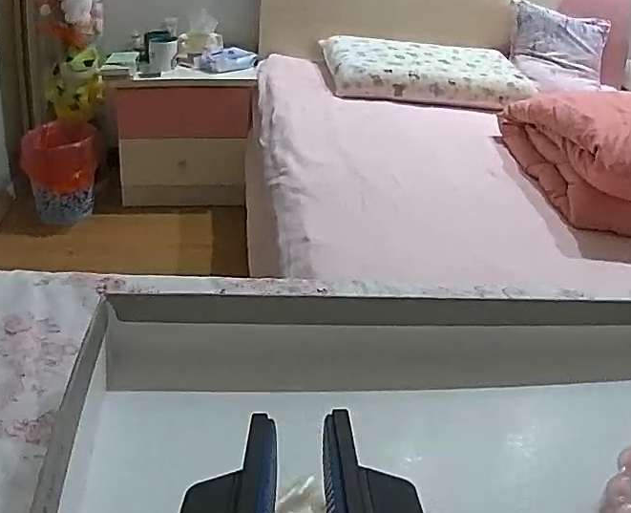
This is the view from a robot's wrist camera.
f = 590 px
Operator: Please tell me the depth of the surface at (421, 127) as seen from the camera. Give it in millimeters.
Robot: 1545 millimeters.
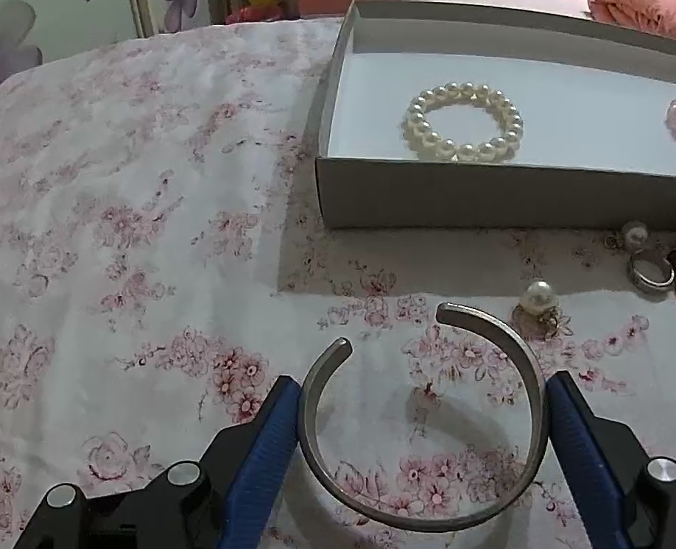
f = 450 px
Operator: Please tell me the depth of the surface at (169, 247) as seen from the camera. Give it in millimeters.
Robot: 187 millimeters.
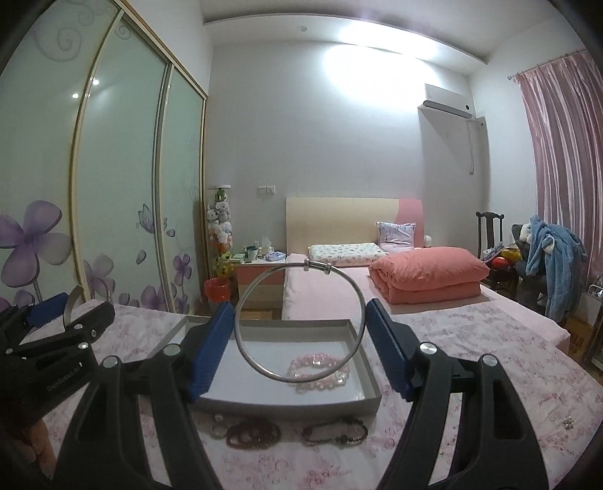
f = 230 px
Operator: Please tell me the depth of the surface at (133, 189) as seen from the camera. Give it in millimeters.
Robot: 1162 millimeters.
